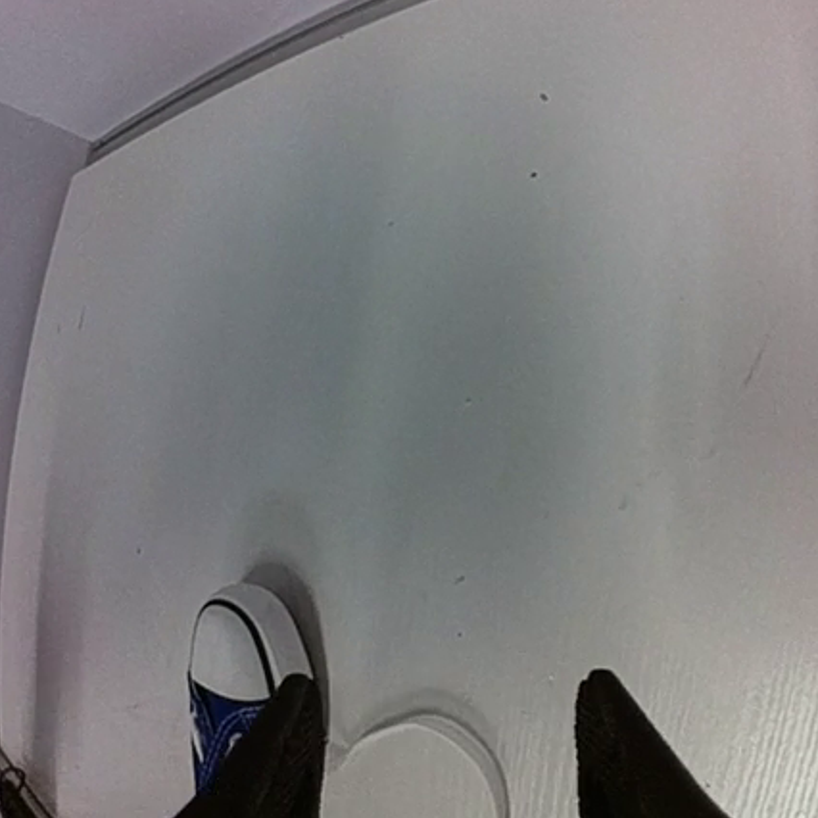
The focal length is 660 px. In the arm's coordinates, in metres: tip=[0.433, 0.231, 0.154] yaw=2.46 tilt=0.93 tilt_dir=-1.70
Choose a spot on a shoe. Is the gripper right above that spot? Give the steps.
Shoe: pixel (244, 638)
Where the gripper would land: (703, 607)
Offset right in the picture: about -0.207 m
Offset up in the picture: about -0.021 m
Picture right, in the arm's axes = (cos(yaw), sin(yaw)) = (cos(2.46), sin(2.46)) = (-0.777, 0.630)
Picture up, in the arm's axes = (-sin(yaw), cos(yaw)) = (-0.630, -0.777)
Move = offset right * picture right + offset up * picture up = -0.207 * (-0.777, 0.630) + (-0.021) * (-0.630, -0.777) = (0.174, -0.114) m
Target = tip + move = (0.433, 0.231) + (0.174, -0.114) = (0.607, 0.117) m
Length of the move = sqrt(0.174^2 + (-0.114)^2) = 0.208 m
Lined up (within 0.02 m)? 0.208 >= 0.02, so no
